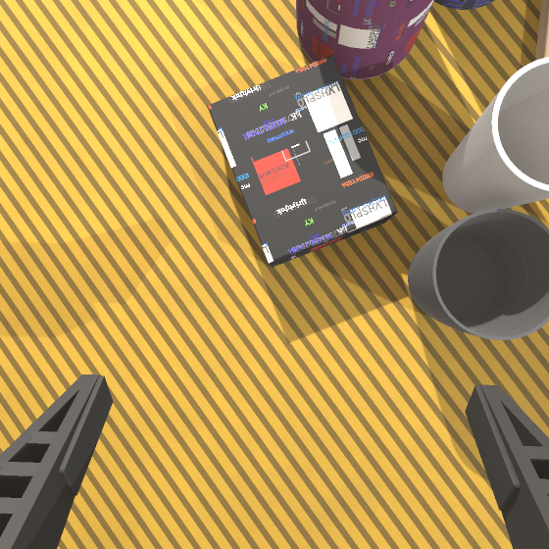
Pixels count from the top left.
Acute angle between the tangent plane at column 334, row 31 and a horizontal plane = 90°
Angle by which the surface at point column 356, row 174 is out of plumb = 90°
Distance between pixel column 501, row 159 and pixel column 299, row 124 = 4.0 in
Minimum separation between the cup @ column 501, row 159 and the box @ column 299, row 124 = 1.5 in
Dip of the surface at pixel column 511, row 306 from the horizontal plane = 86°
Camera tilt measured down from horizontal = 86°
